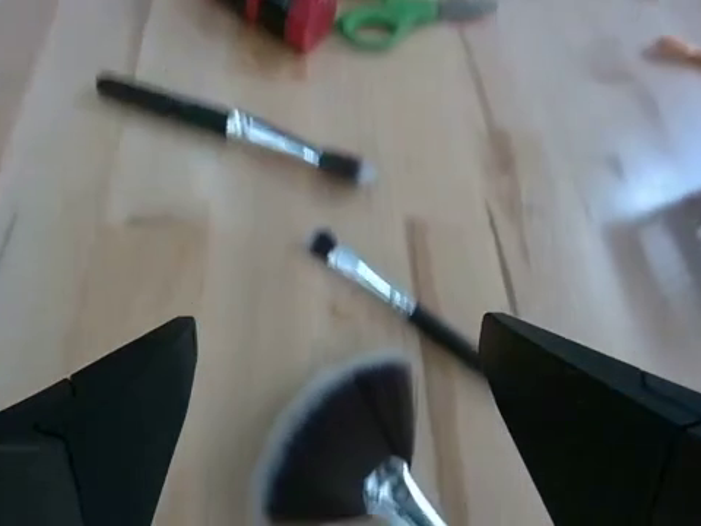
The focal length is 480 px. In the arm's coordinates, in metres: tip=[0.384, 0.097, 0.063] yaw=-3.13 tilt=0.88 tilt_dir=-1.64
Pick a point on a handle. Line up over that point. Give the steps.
Handle: at (443, 335)
Spot straight below the gripper: (321, 402)
Offset right in the picture ~ 0.051 m
Offset up in the picture ~ 0.030 m
Picture right, in the arm's axes = (cos(yaw), sin(yaw)) = (cos(-3.13), sin(-3.13)) = (-1.000, -0.012)
Picture up, in the arm's axes = (-sin(yaw), cos(yaw)) = (0.012, -1.000)
Move = offset right * picture right + offset up * picture up = 0.051 * (-1.000, -0.012) + 0.030 * (0.012, -1.000) = (-0.051, -0.031) m
Goal = tip + move = (0.384, 0.097) + (-0.051, -0.031) = (0.333, 0.066) m
Distance to move = sqrt((-0.051)**2 + (-0.031)**2) = 0.060 m
Lined up already (within 0.02 m)? 0.060 >= 0.02, so no
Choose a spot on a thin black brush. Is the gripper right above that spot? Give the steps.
Thin black brush: at (332, 253)
Spot straight below the gripper: (321, 402)
Offset right in the picture ~ 0.007 m
Offset up in the picture ~ 0.064 m
Picture right, in the arm's axes = (cos(yaw), sin(yaw)) = (cos(-3.13), sin(-3.13)) = (-1.000, -0.012)
Picture up, in the arm's axes = (-sin(yaw), cos(yaw)) = (0.012, -1.000)
Move = offset right * picture right + offset up * picture up = 0.007 * (-1.000, -0.012) + 0.064 * (0.012, -1.000) = (-0.006, -0.064) m
Goal = tip + move = (0.384, 0.097) + (-0.006, -0.064) = (0.378, 0.033) m
Distance to move = sqrt((-0.006)**2 + (-0.064)**2) = 0.064 m
Lined up (within 0.02 m)? 0.064 >= 0.02, so no
